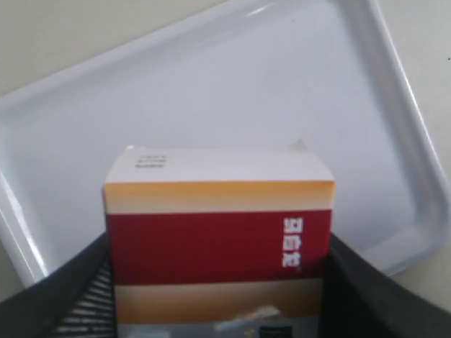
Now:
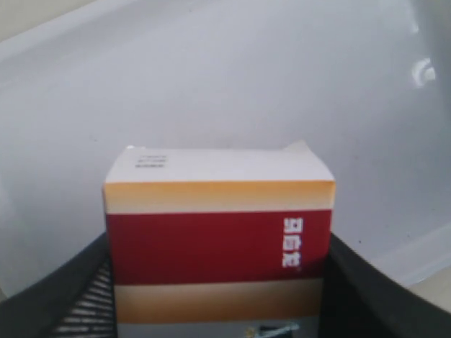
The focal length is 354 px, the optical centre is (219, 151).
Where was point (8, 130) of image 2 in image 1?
[33, 150]
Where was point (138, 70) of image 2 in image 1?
[138, 105]
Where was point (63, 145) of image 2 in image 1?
[76, 163]
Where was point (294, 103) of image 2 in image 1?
[263, 131]
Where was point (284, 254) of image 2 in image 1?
moved
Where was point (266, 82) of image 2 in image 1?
[240, 115]
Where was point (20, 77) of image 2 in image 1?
[46, 109]
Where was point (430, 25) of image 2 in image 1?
[374, 71]
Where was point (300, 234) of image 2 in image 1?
moved
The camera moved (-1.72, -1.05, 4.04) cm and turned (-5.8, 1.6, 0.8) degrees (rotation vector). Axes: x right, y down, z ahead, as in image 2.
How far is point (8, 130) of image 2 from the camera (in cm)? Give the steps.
Match in image 1: (33, 150)
Lens distortion: small
Corrected for the turn = (33, 150) rotated by (5.8, -1.6, -0.8) degrees = (19, 116)
Parallax in y = 116 - 130 = -14 px
Pixels from centre = 116 - 151 = -35 px
Depth = (focal length · move down - pixels from centre · move ahead) / parallax = (354 · (-1.05) - (-35) · 4.04) / (-14) = (-371.7 - (-141.4)) / (-14) = -230.3 / (-14) = 16.4 cm
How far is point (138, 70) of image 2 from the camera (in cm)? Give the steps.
Match in image 1: (138, 105)
Lens distortion: small
Corrected for the turn = (138, 105) rotated by (5.8, -1.6, -0.8) degrees = (125, 69)
Parallax in x = 125 - 138 = -13 px
Pixels from centre = 125 - 219 = -94 px
Depth = (focal length · move right - pixels from centre · move ahead) / parallax = (354 · (-1.72) - (-94) · 4.04) / (-13) = (-608.88 - (-379.76)) / (-13) = -229.12 / (-13) = 17.6 cm
